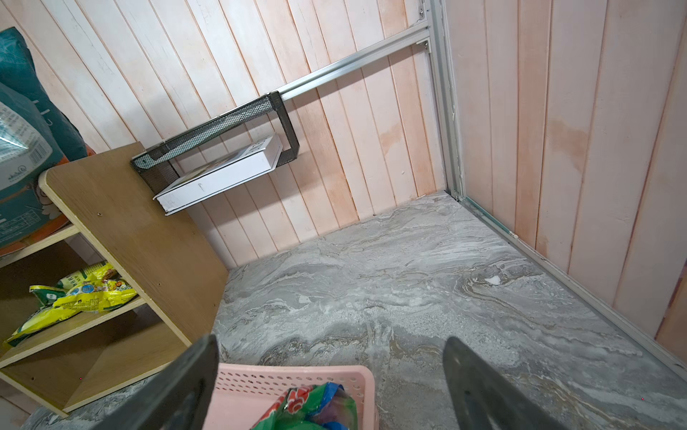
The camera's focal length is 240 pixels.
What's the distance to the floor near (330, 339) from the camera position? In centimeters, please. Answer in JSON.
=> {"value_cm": 42.7}
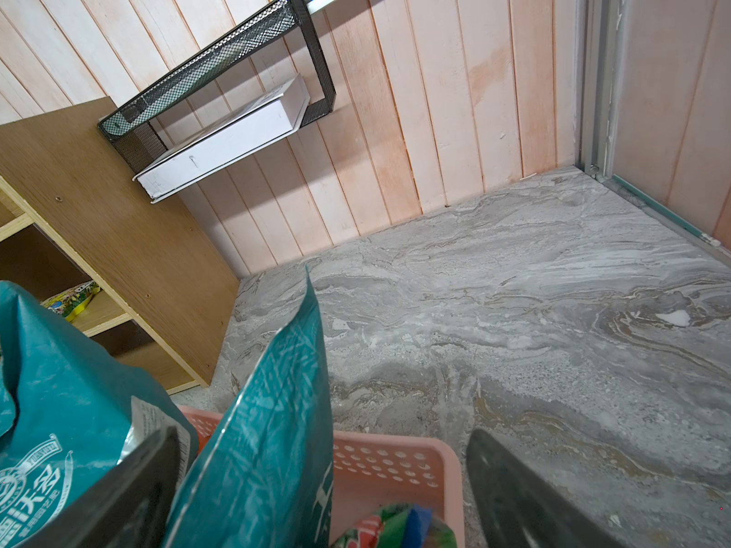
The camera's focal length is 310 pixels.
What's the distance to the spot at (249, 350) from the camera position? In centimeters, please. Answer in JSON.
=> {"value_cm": 50.2}
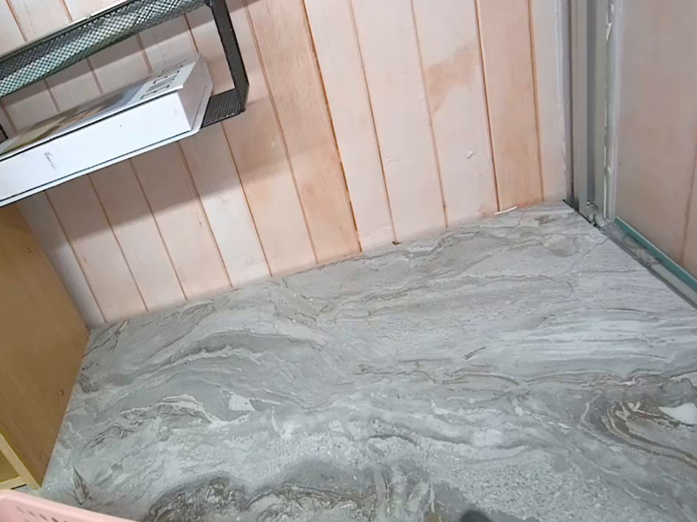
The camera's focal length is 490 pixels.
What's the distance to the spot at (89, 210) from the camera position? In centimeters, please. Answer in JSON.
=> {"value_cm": 63.7}
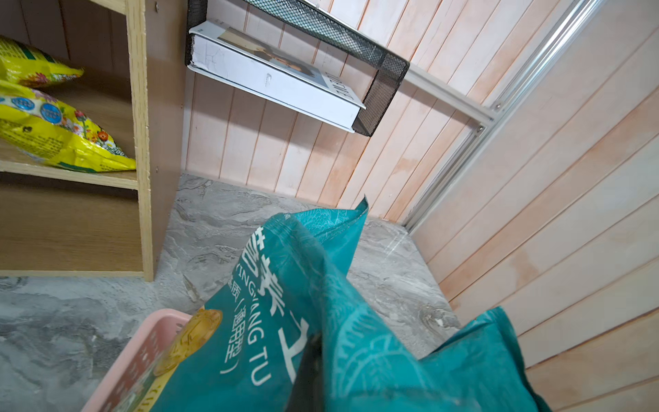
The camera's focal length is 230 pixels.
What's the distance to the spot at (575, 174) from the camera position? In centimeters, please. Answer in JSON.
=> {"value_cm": 46.7}
